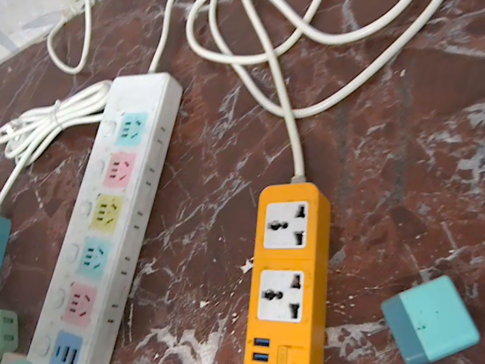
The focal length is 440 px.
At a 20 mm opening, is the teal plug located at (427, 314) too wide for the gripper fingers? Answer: yes
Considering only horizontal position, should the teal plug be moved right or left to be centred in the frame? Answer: left
